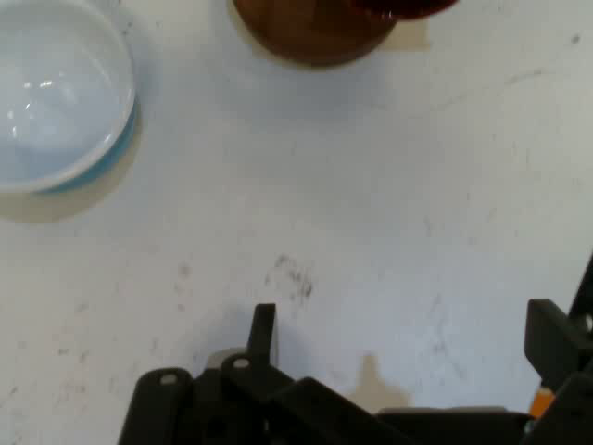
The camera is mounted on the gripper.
Input: What is the depth value of the brown wooden mug tree near [310, 33]?
Output: 0.453 metres.
Input: What's the depth of the spot at pixel [439, 61] in this frame?
Output: 0.445 metres.
Input: How far from the camera would you say the spot at pixel [341, 146] is?
Output: 0.432 metres.
Input: If I'm looking through this camera, how far away is the spot at pixel [126, 176]?
Output: 0.437 metres.
Input: I need to know if the spot at pixel [563, 67] is closer than 0.2 metres to the camera. Write 1 for yes and 0 for no.
Output: 0
Input: i need the depth for the spot at pixel [249, 297]
Output: 0.407 metres.
